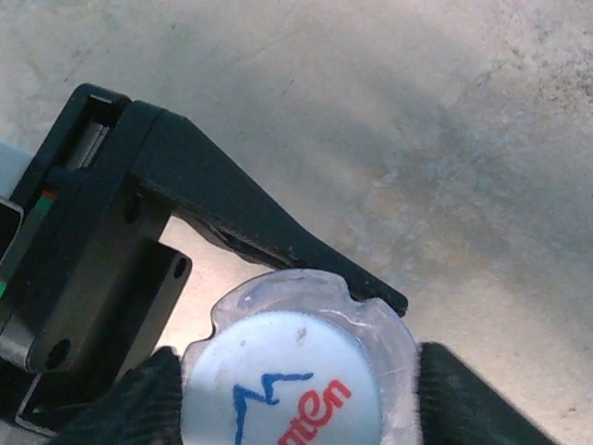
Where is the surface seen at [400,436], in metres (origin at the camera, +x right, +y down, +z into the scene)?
(0.021, 0.043, 0.101)

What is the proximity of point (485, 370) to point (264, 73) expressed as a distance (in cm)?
21.0

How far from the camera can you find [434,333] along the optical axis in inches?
9.93

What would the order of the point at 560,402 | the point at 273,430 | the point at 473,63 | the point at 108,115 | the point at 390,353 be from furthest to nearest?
the point at 473,63, the point at 560,402, the point at 108,115, the point at 390,353, the point at 273,430

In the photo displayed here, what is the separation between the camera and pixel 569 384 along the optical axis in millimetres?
236

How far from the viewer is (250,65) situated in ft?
1.011

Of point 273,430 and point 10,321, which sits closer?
point 273,430

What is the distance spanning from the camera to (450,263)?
259 millimetres

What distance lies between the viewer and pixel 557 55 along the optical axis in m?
0.273

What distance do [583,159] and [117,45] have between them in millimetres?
298

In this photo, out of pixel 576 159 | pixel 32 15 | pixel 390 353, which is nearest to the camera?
pixel 390 353

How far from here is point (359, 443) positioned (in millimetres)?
81

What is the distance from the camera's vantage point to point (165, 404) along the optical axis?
0.088m

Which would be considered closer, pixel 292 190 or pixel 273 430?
pixel 273 430

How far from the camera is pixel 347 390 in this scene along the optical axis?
0.082 metres

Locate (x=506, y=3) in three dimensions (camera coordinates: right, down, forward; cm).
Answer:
(12.5, -13.0, 28.5)

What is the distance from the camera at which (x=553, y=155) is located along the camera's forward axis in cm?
26.1

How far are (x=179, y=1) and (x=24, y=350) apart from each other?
28.4 cm

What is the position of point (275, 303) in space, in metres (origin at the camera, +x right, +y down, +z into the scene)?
(-0.004, 0.017, 0.105)

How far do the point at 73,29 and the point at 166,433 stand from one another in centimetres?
33.7

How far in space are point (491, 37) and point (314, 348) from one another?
0.860 feet

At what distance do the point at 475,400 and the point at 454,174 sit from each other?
0.699 feet

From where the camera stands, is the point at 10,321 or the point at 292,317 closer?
the point at 292,317
